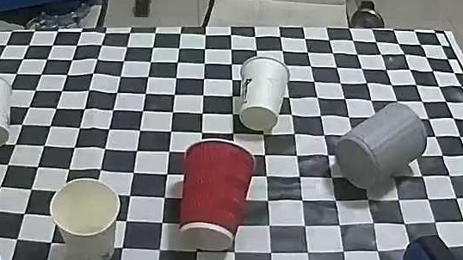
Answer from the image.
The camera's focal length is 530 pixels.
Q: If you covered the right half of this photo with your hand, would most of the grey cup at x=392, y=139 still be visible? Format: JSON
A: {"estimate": "no"}
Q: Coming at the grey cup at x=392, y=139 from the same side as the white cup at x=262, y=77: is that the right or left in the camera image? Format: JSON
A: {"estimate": "left"}
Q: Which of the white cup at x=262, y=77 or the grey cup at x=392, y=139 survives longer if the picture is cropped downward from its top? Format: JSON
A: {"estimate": "the grey cup"}
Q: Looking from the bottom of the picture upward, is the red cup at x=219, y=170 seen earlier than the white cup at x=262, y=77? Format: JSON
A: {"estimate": "yes"}
